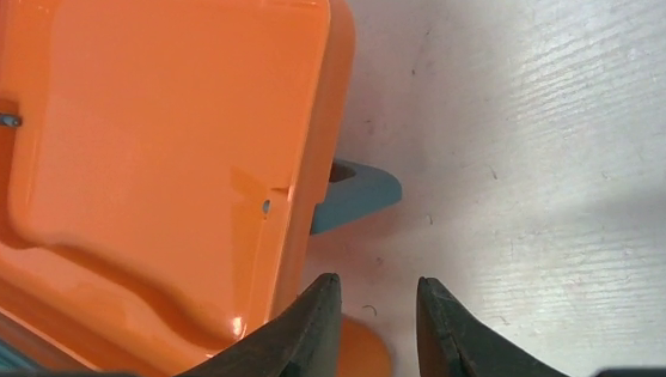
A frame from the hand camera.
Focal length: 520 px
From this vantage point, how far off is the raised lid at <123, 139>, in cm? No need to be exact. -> 23
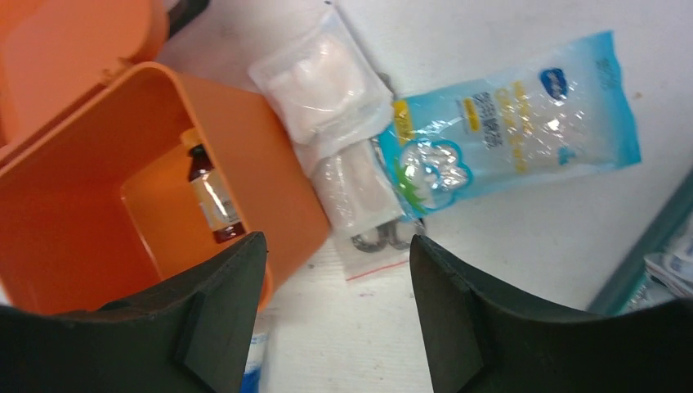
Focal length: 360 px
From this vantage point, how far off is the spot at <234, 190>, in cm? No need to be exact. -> 20
